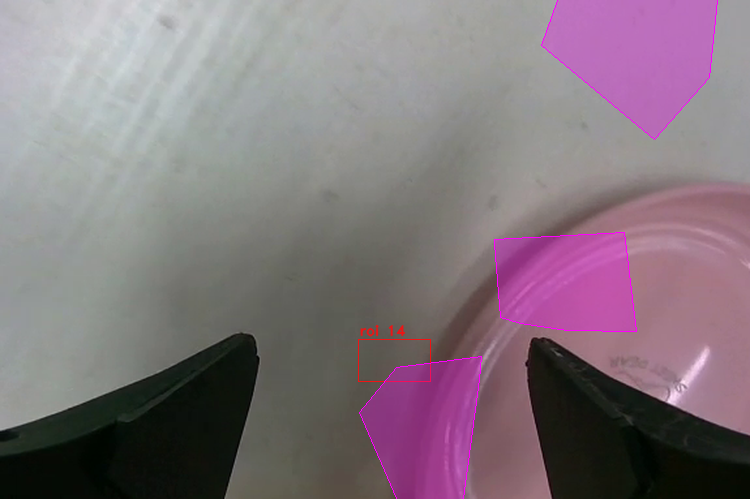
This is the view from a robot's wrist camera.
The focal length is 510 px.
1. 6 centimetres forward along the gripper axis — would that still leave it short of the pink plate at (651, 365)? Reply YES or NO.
NO
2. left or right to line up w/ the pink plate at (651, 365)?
Right
